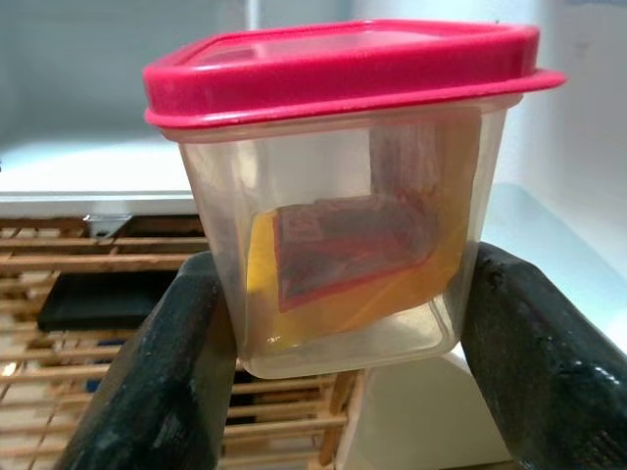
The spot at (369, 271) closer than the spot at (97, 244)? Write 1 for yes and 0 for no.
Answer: 1
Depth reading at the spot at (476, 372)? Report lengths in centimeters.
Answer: 8.4
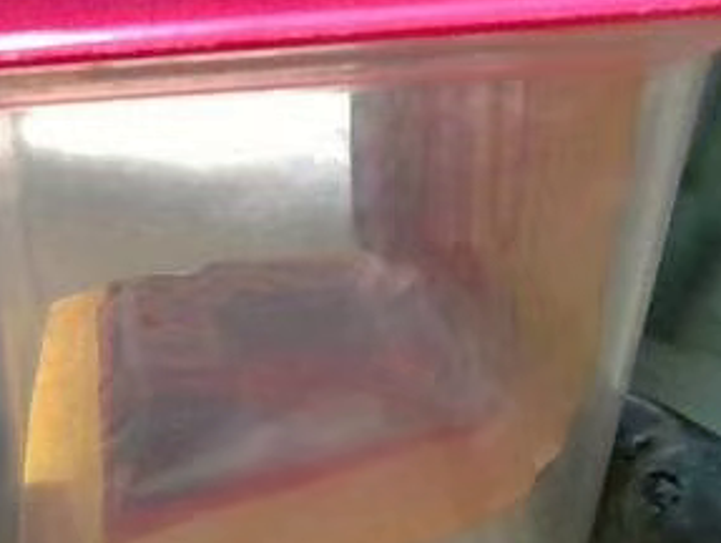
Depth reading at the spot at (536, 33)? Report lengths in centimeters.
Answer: 6.6
